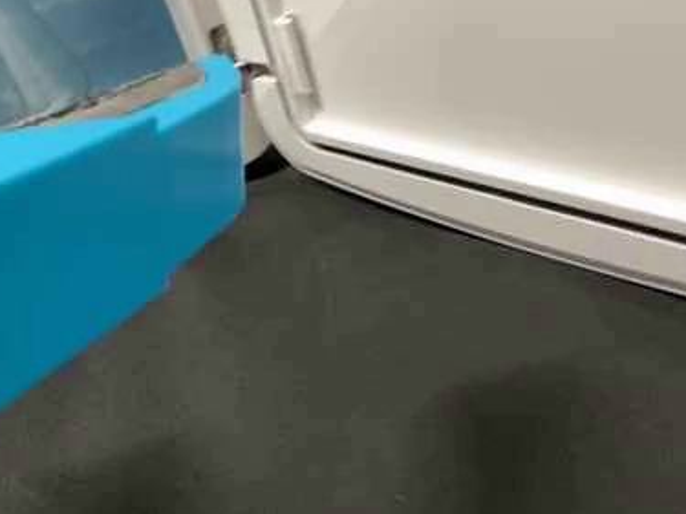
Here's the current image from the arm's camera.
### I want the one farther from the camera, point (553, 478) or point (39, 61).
Point (39, 61).

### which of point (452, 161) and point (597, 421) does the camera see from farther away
Point (452, 161).

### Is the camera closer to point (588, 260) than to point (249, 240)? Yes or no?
Yes.

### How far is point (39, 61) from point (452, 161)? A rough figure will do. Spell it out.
Thirty-one centimetres.

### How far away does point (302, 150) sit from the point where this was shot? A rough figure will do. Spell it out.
Thirty-seven centimetres.

